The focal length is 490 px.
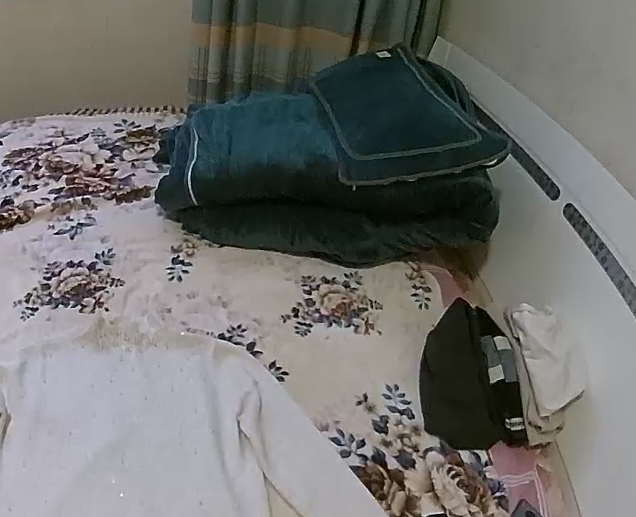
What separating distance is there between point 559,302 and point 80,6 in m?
1.76

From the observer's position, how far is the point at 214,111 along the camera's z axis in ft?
4.05

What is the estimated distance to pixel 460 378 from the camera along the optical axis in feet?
3.07

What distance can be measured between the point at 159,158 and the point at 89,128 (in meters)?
0.33

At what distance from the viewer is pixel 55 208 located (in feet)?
3.73

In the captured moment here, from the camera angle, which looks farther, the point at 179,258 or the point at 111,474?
the point at 179,258

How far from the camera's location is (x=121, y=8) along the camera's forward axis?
5.072 ft

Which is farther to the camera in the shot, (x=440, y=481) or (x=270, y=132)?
(x=270, y=132)

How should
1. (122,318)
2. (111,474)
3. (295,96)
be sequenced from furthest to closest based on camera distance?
(295,96) > (122,318) > (111,474)

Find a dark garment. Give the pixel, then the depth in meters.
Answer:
(462,377), 0.937 meters

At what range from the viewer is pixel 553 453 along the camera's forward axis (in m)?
0.93

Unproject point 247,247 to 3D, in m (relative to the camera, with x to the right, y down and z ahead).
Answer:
(-0.164, -0.027, 1.149)

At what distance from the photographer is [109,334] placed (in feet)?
2.87

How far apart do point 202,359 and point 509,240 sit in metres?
0.85

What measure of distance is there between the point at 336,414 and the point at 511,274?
64.3 centimetres

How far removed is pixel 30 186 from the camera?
3.901 ft

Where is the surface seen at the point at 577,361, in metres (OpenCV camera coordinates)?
(0.544, 0.174, 0.904)

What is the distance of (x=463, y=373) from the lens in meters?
0.94
